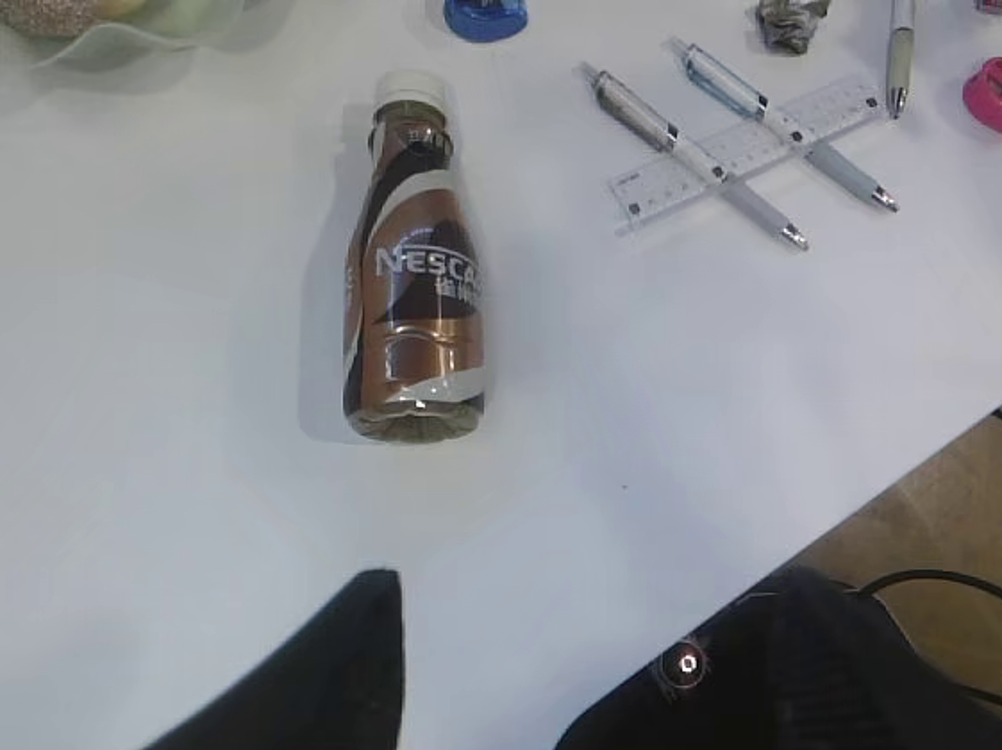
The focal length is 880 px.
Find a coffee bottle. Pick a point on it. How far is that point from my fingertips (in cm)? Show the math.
Where the fingertips would meet: at (589, 630), depth ≈ 12.0 cm
Coffee bottle: at (415, 338), depth ≈ 34.6 cm
Ahead = object depth − fingertip depth = 34.6 − 12.0 = 22.6 cm
Right of the fingertips ≈ -6.5 cm
Down from the fingertips ≈ -5.6 cm
Distance = √(ahead² + right² + down²) = √(22.6² + (-6.5)² + (-5.6)²) = 24.2 cm
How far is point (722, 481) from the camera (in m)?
0.412
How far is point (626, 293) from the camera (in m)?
0.429
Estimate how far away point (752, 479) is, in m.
0.415
